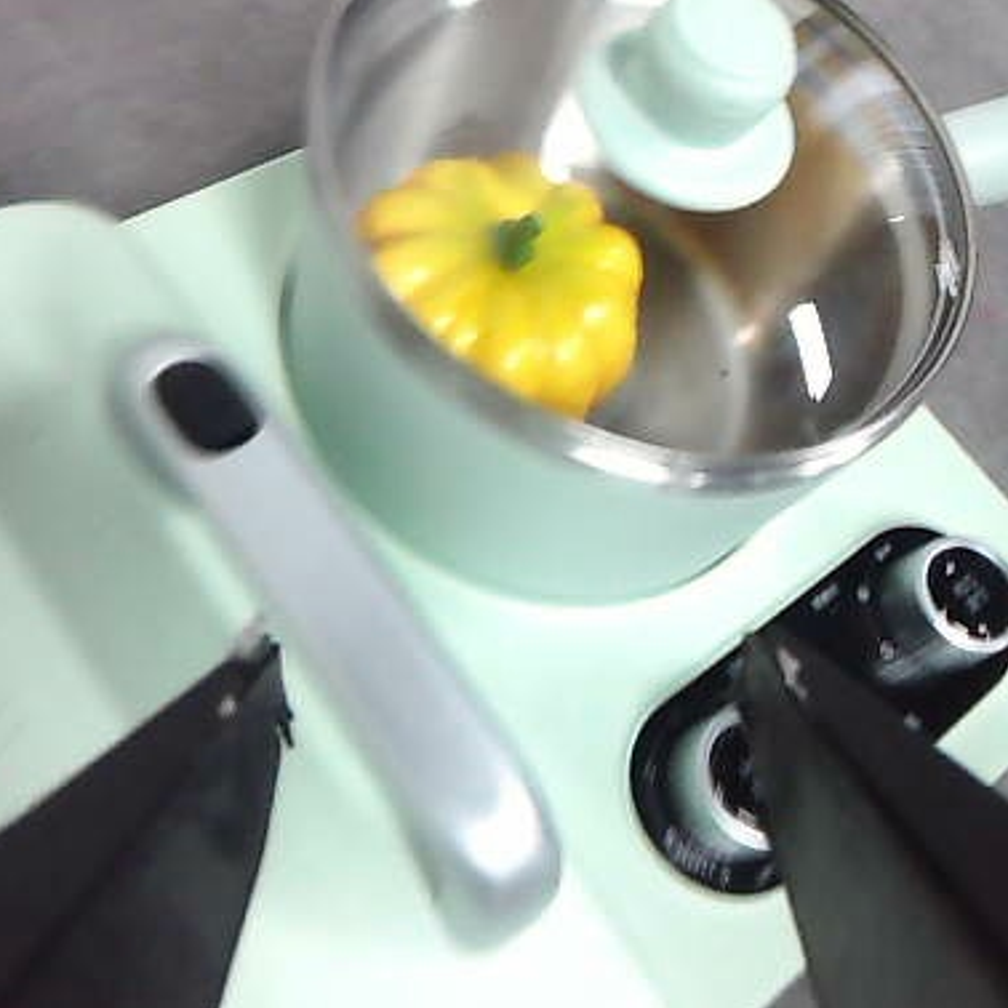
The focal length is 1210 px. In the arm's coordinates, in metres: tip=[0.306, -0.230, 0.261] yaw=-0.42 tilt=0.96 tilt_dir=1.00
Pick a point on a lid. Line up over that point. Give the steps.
Lid: at (590, 276)
Going straight down, the gripper lands at: (371, 928)
Offset right in the image: about 0.043 m
Offset up in the image: about 0.151 m
Image right, in the arm's axes = (cos(yaw), sin(yaw)) = (cos(-0.42), sin(-0.42)) = (0.913, -0.408)
Image up, in the arm's axes = (-sin(yaw), cos(yaw)) = (0.408, 0.913)
Move = offset right * image right + offset up * image up = 0.043 * (0.913, -0.408) + 0.151 * (0.408, 0.913) = (0.101, 0.120) m
Target = tip + move = (0.306, -0.230) + (0.101, 0.120) = (0.407, -0.110) m
Length of the move = sqrt(0.101^2 + 0.120^2) = 0.157 m
Lined up before moving (within 0.02 m)? 0.157 >= 0.02, so no
